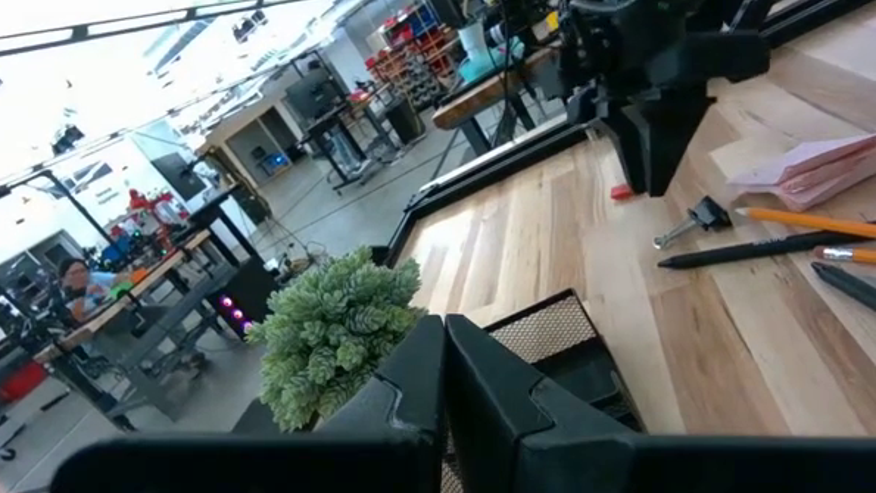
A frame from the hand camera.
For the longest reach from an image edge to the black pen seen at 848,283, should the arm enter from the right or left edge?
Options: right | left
left
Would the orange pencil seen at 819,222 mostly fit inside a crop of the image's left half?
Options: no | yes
no
